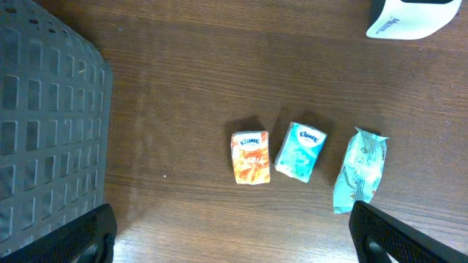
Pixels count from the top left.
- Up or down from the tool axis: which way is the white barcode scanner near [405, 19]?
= up
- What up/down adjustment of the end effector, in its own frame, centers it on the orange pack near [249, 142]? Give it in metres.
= down by 0.092
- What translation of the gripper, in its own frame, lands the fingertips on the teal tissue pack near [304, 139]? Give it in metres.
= right by 0.099, down by 0.087, forward by 0.229
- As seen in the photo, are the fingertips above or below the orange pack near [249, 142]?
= below
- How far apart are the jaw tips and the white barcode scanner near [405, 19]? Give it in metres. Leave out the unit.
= 0.349
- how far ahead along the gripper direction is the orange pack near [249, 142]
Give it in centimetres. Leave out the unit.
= 23.2
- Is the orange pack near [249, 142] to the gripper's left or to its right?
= right
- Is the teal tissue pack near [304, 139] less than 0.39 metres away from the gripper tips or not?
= yes
